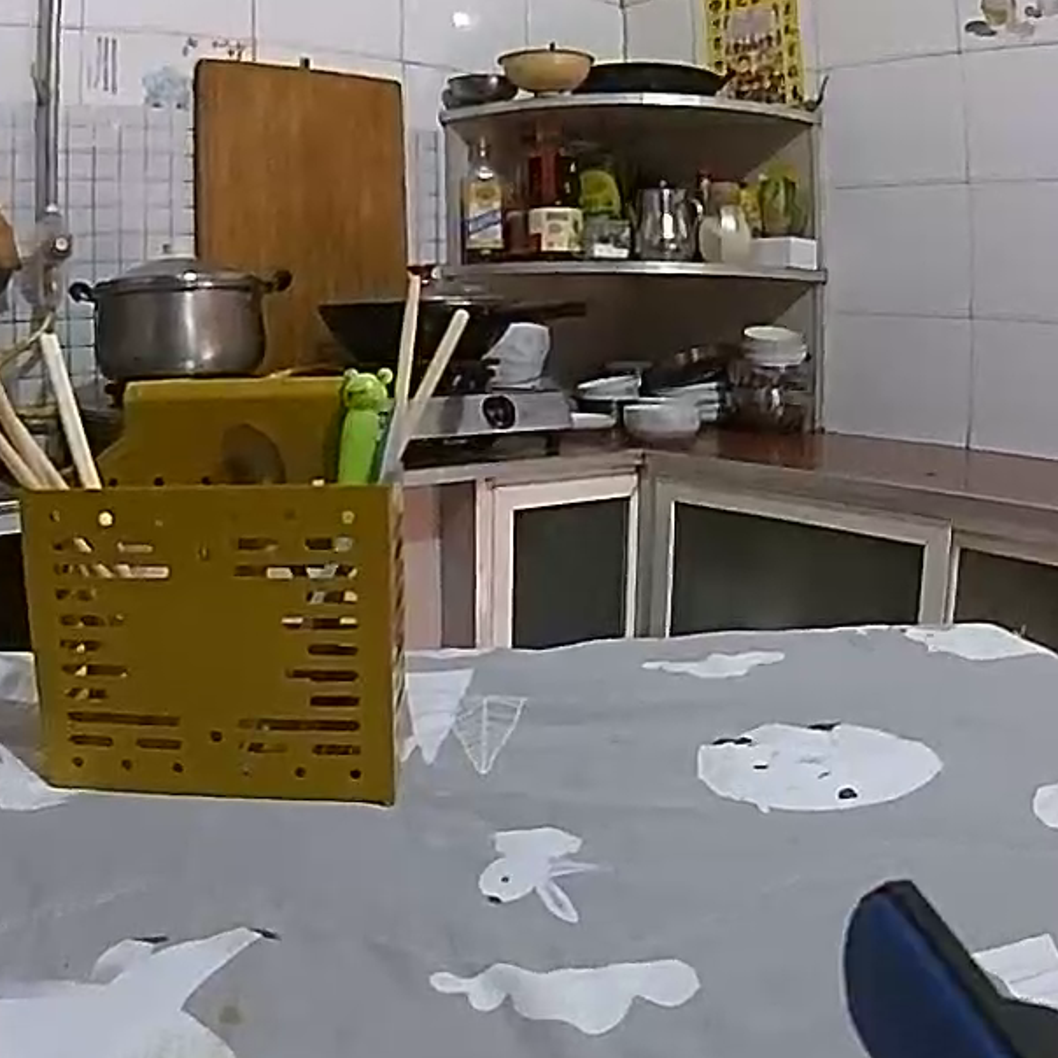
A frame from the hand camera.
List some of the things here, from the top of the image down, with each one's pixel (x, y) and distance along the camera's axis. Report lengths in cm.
- rectangular wooden cutting board: [300, 170]; 186.3 cm
- glass jar: [726, 235]; 188.9 cm
- stainless steel pot: [169, 317]; 141.5 cm
- glass jar: [757, 398]; 198.0 cm
- yellow utensil holder: [204, 640]; 42.5 cm

